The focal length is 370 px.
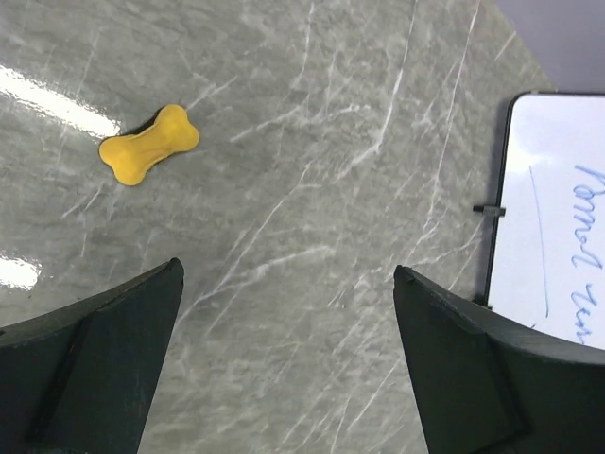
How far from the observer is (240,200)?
35.2 centimetres

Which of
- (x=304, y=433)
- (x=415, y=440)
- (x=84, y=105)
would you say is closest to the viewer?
(x=84, y=105)

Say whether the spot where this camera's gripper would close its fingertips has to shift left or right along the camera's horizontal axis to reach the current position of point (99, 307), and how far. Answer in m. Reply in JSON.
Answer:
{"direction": "left", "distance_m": 0.045}

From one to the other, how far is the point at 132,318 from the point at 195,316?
0.253 meters

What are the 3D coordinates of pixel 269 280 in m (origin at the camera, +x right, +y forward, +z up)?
(-0.032, 0.383, -0.053)

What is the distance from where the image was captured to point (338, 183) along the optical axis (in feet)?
1.336

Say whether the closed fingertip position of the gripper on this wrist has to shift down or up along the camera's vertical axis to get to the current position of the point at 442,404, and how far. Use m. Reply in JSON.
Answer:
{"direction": "down", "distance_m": 0.029}

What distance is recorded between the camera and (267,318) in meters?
0.389

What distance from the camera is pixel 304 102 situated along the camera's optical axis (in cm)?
37.0

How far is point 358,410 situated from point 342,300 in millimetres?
163

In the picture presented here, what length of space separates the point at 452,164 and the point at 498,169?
109 millimetres

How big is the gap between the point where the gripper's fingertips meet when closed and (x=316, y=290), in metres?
0.271

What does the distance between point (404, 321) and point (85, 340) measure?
3.93 inches

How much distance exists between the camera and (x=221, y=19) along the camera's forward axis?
0.316m

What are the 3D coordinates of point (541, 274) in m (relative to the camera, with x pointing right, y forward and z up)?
(0.348, 0.531, -0.066)

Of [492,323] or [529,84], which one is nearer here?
[492,323]

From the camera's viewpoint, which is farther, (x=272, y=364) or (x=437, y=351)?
(x=272, y=364)

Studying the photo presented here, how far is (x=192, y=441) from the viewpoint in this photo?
0.367 metres

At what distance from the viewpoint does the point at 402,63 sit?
42.5 centimetres

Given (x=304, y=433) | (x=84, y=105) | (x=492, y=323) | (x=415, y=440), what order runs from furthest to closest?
(x=415, y=440) > (x=304, y=433) > (x=84, y=105) > (x=492, y=323)

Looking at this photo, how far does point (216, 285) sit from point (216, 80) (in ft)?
0.610

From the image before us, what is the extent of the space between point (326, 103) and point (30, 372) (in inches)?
14.18

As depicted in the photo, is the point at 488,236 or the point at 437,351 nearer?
the point at 437,351

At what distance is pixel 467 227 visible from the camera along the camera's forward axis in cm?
53.7

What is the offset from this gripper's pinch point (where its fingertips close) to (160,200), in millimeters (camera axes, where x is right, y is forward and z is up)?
(-114, 166, 43)

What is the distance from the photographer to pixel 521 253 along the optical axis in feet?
1.738

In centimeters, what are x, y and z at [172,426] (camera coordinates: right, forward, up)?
(-12.4, 35.4, -19.0)
